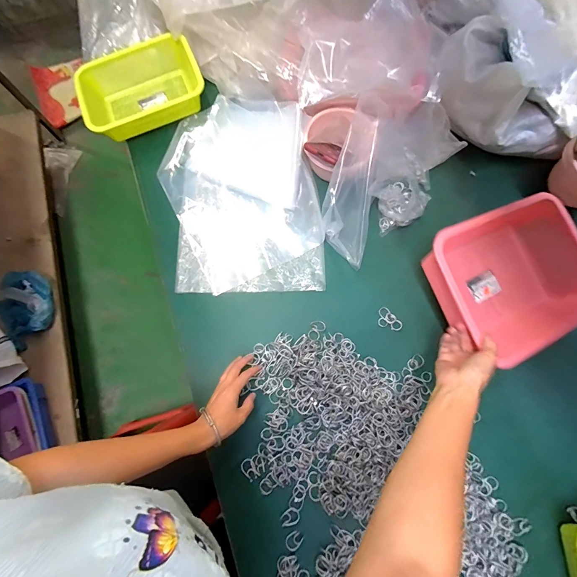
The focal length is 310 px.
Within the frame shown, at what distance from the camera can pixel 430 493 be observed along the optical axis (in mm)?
317

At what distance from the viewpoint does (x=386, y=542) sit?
0.950ft

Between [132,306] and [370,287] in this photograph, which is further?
[132,306]

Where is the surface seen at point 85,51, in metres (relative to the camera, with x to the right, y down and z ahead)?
(-0.515, -0.599, 0.766)

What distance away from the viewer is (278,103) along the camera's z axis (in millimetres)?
645

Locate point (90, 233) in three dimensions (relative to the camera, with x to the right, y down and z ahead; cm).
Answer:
(-99.8, -27.5, 152.6)

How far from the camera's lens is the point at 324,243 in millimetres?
648

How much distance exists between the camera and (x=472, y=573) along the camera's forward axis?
49.9cm

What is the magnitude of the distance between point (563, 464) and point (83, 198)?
1973mm

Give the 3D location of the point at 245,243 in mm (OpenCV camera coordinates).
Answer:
(-95, -96, 664)

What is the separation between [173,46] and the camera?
707 mm

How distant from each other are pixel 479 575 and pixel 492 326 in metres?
0.392

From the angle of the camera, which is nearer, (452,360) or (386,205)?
(452,360)

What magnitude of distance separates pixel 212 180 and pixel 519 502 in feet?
2.744

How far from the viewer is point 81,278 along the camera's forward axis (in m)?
1.442

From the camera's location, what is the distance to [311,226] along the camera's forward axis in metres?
0.659

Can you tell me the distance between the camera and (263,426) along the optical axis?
56.0 cm

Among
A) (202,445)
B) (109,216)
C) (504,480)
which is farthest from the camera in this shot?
(109,216)

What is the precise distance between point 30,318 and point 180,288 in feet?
2.751

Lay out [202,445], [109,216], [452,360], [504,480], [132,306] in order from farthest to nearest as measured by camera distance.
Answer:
[109,216] → [132,306] → [504,480] → [452,360] → [202,445]

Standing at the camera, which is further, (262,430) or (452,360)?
(262,430)

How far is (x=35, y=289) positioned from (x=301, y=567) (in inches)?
47.87

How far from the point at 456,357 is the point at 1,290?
55.14 inches
